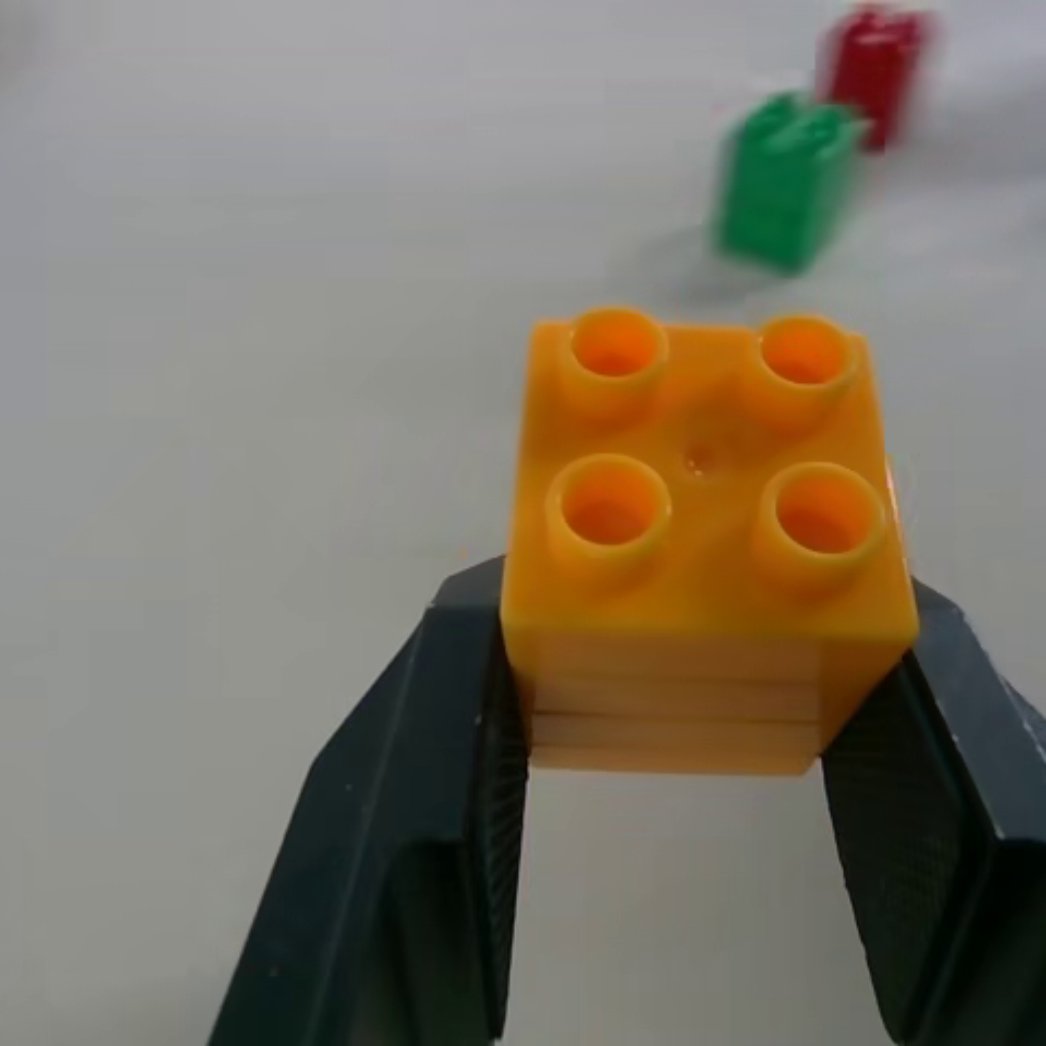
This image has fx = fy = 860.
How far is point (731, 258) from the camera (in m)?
0.273
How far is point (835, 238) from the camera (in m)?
0.280
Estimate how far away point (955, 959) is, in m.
0.064
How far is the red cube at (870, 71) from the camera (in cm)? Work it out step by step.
Real span ≈ 3.2 cm
Edge pixels: (823, 57), (910, 84)
Span in the image = sqrt((910 - 823)^2 + (84 - 57)^2) = 91 px
Distance from the camera = focal length * real span / span in the image = 860 * 3.2 / 91 = 30.2 cm
